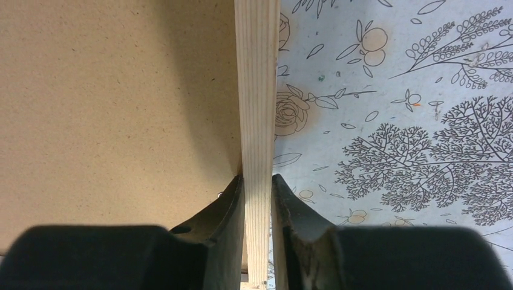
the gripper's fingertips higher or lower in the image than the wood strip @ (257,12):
lower
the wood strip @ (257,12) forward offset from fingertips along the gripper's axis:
0.7 in
